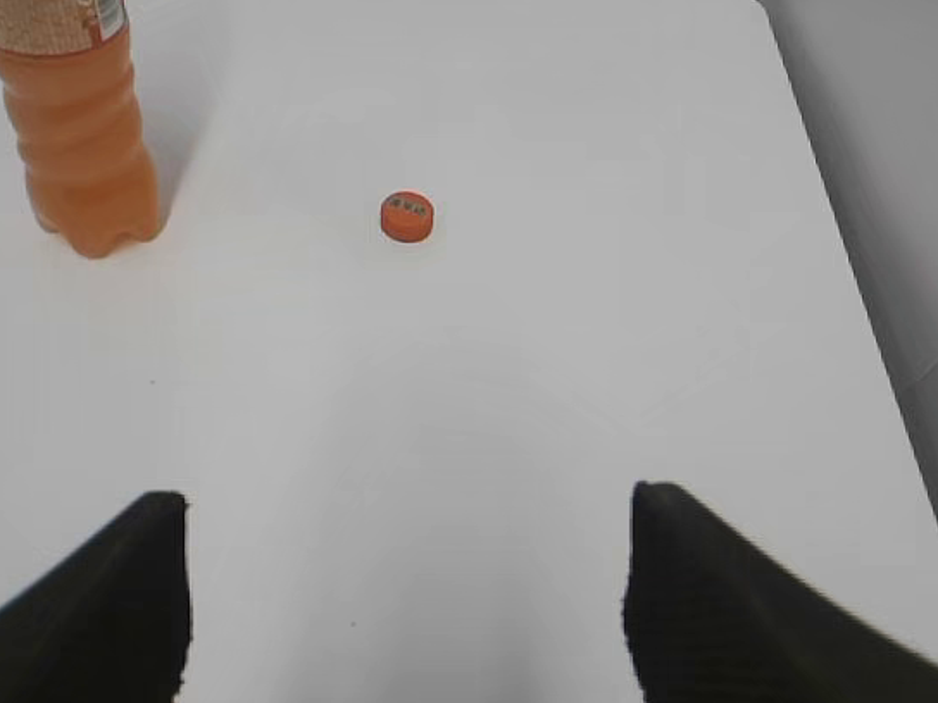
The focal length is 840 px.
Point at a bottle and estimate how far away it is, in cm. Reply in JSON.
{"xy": [57, 50], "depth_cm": 31.8}
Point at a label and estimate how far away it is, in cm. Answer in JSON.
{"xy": [33, 24], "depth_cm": 30.7}
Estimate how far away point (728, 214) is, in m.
0.499
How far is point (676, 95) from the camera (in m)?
0.562
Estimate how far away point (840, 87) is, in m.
0.584
